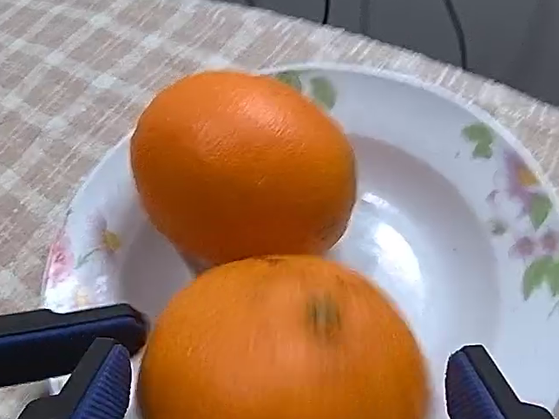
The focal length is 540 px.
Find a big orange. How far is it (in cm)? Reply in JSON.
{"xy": [239, 167], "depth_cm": 15.1}
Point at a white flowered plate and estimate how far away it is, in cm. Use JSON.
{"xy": [461, 225], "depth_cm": 18.5}
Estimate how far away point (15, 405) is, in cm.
18.1
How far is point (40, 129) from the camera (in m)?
0.27
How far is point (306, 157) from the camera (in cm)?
15.5
